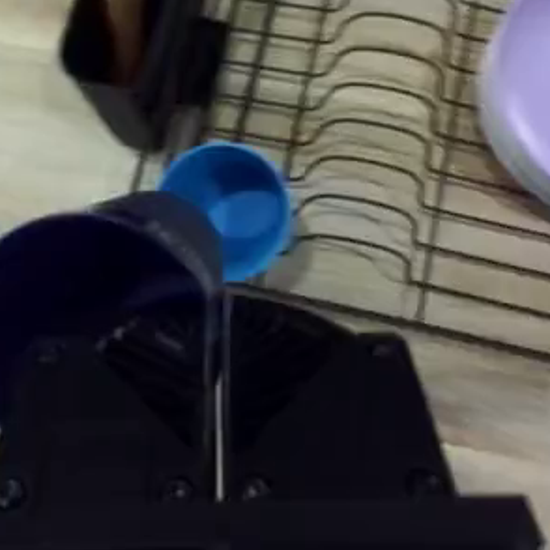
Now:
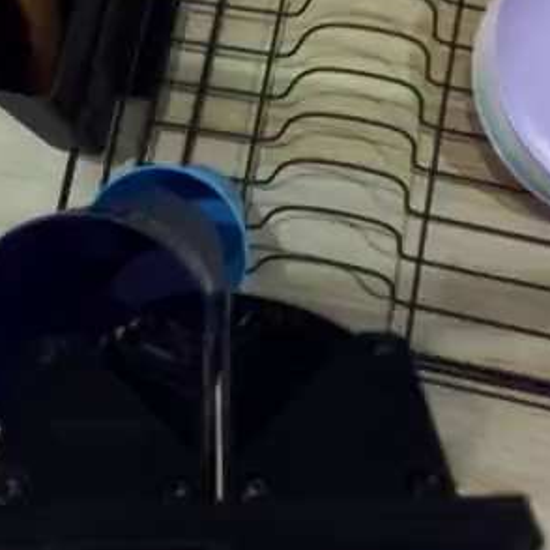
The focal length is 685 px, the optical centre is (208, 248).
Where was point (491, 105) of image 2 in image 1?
[494, 119]
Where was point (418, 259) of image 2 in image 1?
[430, 245]
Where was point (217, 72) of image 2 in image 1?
[261, 88]
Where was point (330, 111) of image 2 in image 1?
[357, 118]
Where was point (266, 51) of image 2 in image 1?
[303, 72]
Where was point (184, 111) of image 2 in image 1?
[232, 120]
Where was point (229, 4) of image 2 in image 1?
[272, 33]
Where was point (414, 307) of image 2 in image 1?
[426, 287]
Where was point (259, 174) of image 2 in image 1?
[293, 173]
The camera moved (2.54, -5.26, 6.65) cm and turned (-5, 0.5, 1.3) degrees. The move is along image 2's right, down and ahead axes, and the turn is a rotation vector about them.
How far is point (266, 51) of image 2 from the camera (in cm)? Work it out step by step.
Match in image 1: (303, 72)
Lens distortion: small
Corrected for the turn = (303, 72) rotated by (5, -0.5, -1.3) degrees = (295, 5)
Parallax in y = 5 - 51 = -46 px
Pixels from centre = 5 - 248 = -243 px
Depth = (focal length * move down - pixels from centre * move ahead) / parallax = (685 * (-5.26) - (-243) * 6.65) / (-46) = (-3603.1 - (-1615.95)) / (-46) = -1987.15 / (-46) = 43.2 cm
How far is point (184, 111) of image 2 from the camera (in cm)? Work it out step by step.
Match in image 1: (232, 120)
Lens distortion: small
Corrected for the turn = (232, 120) rotated by (5, -0.5, -1.3) degrees = (223, 57)
Parallax in y = 57 - 111 = -54 px
Pixels from centre = 57 - 248 = -191 px
Depth = (focal length * move down - pixels from centre * move ahead) / parallax = (685 * (-5.26) - (-191) * 6.65) / (-54) = (-3603.1 - (-1270.15)) / (-54) = -2332.95 / (-54) = 43.2 cm
